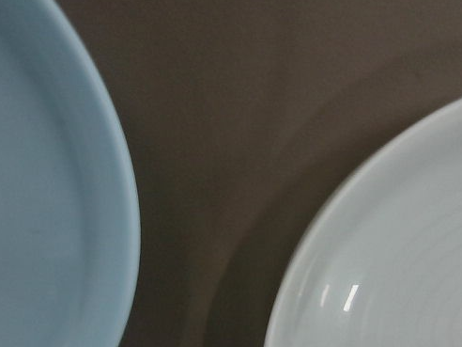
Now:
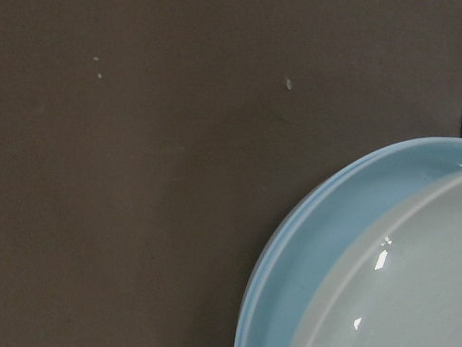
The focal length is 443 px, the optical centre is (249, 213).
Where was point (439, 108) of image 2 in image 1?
out of view
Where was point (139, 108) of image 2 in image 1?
out of view
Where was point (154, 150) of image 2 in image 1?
out of view
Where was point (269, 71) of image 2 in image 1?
out of view
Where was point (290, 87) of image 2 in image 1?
out of view
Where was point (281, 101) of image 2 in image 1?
out of view
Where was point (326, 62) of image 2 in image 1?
out of view
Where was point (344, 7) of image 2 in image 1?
out of view
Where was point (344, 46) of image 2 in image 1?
out of view
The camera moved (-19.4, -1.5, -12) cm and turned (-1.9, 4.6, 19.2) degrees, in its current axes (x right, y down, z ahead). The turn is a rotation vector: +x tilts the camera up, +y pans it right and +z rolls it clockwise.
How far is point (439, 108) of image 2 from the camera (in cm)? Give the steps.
In image 1: out of view, so can't triangulate
Depth ≈ 21.6 cm
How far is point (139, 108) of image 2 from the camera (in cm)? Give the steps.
In image 1: out of view, so can't triangulate
Depth ≈ 16.7 cm
